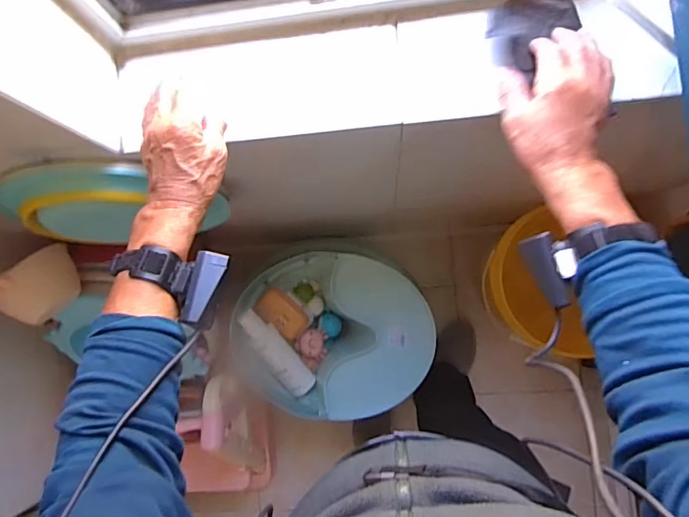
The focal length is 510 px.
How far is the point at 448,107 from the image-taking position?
1.736ft

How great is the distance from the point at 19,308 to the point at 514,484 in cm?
78.6

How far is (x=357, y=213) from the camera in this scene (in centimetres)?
145.2

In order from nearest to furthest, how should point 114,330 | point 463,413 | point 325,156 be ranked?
1. point 114,330
2. point 463,413
3. point 325,156

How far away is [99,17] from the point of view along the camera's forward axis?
1.668 feet

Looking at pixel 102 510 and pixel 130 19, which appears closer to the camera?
pixel 102 510

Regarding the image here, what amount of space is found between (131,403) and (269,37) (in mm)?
412

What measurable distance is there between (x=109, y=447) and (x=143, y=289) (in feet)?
0.442

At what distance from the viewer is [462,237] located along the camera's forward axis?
4.653 feet

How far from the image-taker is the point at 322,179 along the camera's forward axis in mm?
1405

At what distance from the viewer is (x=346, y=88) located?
21.55 inches

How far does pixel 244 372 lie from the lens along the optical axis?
3.735 ft

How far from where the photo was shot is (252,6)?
0.551m

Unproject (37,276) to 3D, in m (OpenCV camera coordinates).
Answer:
(-0.521, 0.030, 0.820)

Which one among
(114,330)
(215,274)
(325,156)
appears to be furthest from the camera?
(325,156)

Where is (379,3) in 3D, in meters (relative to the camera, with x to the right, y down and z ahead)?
(0.035, -0.270, 0.537)

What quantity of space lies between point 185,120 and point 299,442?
122.5 cm

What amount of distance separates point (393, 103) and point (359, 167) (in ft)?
2.856

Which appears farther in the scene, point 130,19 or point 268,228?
point 268,228

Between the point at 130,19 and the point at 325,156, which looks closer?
the point at 130,19

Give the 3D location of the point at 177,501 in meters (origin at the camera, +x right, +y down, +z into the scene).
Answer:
(-0.124, 0.179, 0.365)

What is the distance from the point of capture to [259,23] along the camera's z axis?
554 millimetres

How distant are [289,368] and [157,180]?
0.732 m
